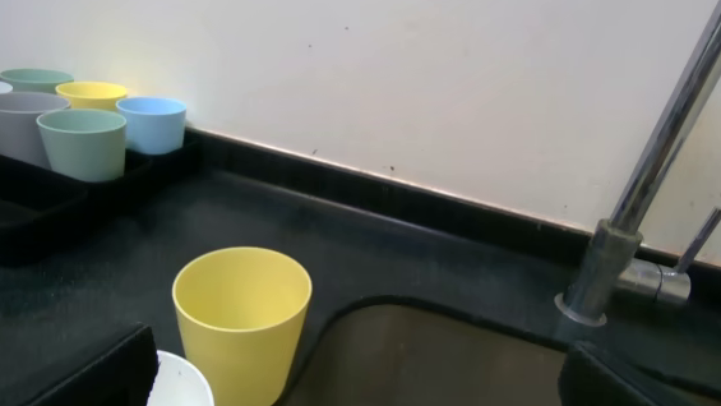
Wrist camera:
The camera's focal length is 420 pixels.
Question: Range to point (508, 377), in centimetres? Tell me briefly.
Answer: From where the picture was taken, point (508, 377) is about 32.9 cm away.

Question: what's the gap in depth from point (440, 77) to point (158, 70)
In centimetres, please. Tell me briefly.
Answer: With point (440, 77) set to zero depth, point (158, 70) sits at 8.0 cm.

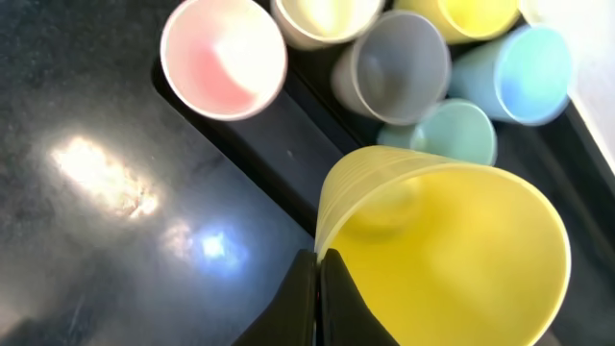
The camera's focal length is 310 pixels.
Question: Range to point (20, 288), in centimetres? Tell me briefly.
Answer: From where the picture was taken, point (20, 288) is about 26.1 cm away.

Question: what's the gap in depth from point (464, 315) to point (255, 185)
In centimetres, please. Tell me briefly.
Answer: With point (464, 315) set to zero depth, point (255, 185) sits at 18.0 cm.

